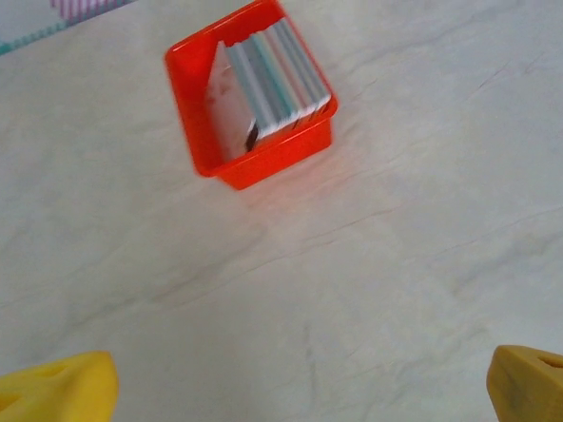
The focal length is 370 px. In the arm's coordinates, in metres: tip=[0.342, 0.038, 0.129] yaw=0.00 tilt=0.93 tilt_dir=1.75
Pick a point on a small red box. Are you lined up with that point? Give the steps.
Small red box: at (200, 120)
Going straight down, the gripper lands at: (355, 390)
Error right in the picture ≈ -0.096 m
Error up in the picture ≈ 0.183 m
Picture right, in the arm's axes = (cos(yaw), sin(yaw)) = (cos(0.00), sin(0.00)) = (1.000, 0.000)
Picture up, in the arm's axes = (-sin(yaw), cos(yaw)) = (0.000, 1.000)
Move = error right × picture right + error up × picture up = -0.096 × (1.000, 0.000) + 0.183 × (0.000, 1.000) = (-0.096, 0.183) m
Target = tip + move = (0.342, 0.038) + (-0.096, 0.183) = (0.246, 0.221) m
Length of the move = √((-0.096)² + 0.183²) = 0.207 m
Lined up (within 0.02 m)? 0.207 ≥ 0.02, so no
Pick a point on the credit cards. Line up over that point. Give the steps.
Credit cards: at (276, 81)
Going straight down, the gripper lands at: (355, 390)
Error right in the picture ≈ -0.030 m
Error up in the picture ≈ 0.179 m
Picture right, in the arm's axes = (cos(yaw), sin(yaw)) = (cos(0.00), sin(0.00)) = (1.000, 0.000)
Picture up, in the arm's axes = (-sin(yaw), cos(yaw)) = (0.000, 1.000)
Move = error right × picture right + error up × picture up = -0.030 × (1.000, 0.000) + 0.179 × (0.000, 1.000) = (-0.030, 0.179) m
Target = tip + move = (0.342, 0.038) + (-0.030, 0.179) = (0.312, 0.217) m
Length of the move = √((-0.030)² + 0.179²) = 0.181 m
Lined up already (within 0.02 m)? 0.181 ≥ 0.02, so no
